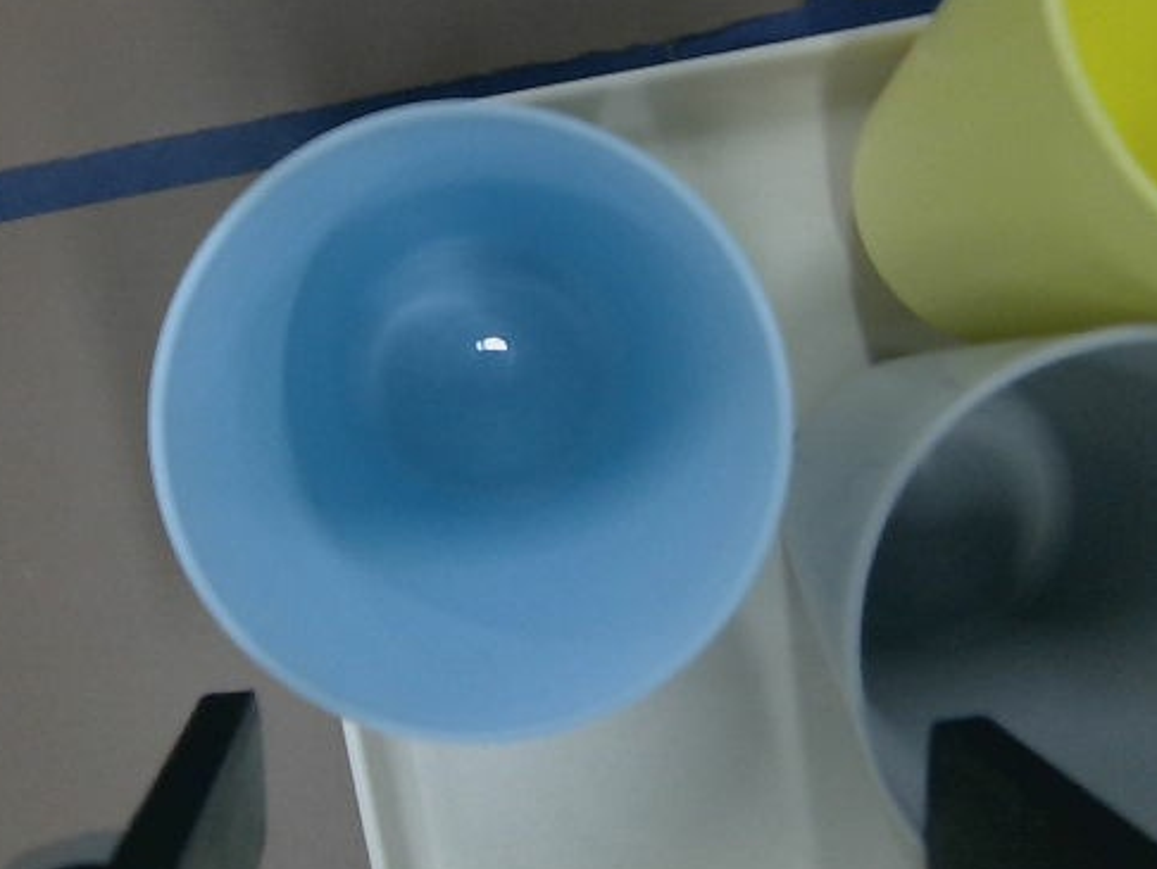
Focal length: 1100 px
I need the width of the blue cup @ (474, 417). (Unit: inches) 3 in
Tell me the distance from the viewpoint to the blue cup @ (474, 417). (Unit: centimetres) 21 cm
